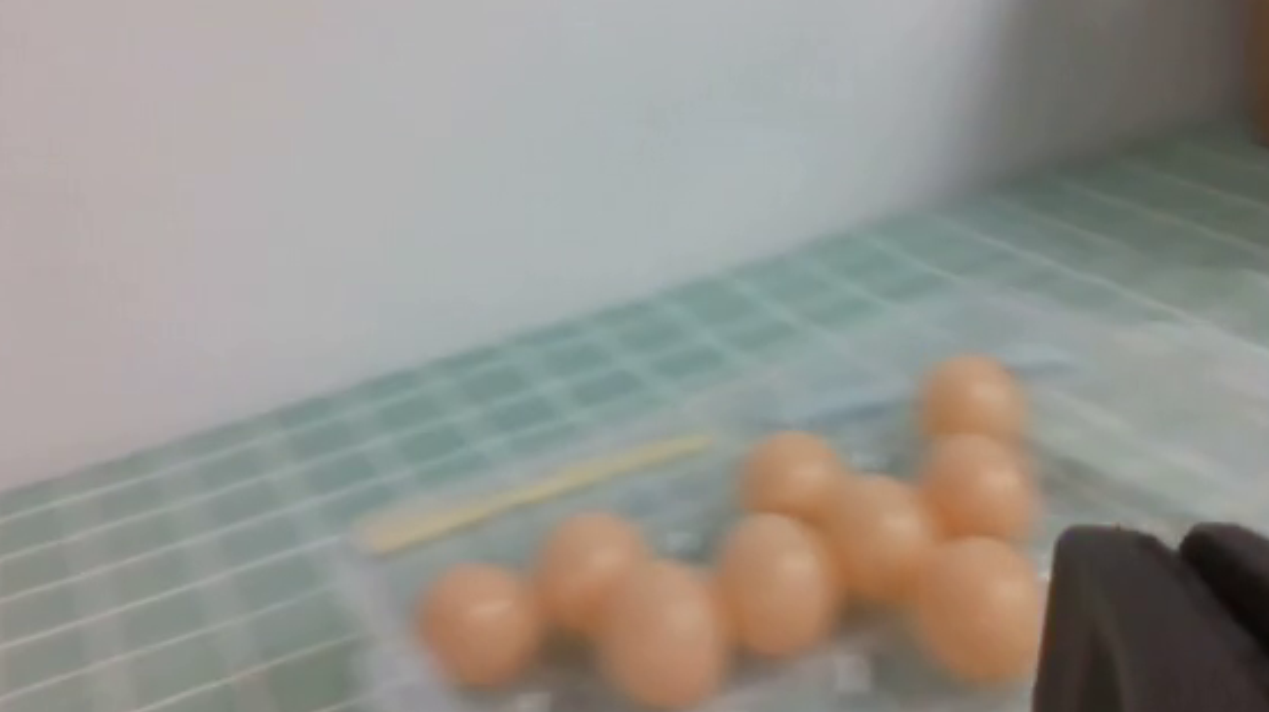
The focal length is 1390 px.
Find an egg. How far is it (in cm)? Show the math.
Position in the image: (479, 616)
Endpoints: (420, 625), (541, 625)
Size in pixels = 541 − 420 = 121 px
True size ≈ 4.3 cm
Depth = focal length × true size ÷ size in pixels = 1390 × 4.3 ÷ 121 = 49.4 cm
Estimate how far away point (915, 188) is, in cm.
85.4
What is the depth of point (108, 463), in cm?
72.1
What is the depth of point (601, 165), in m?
0.766
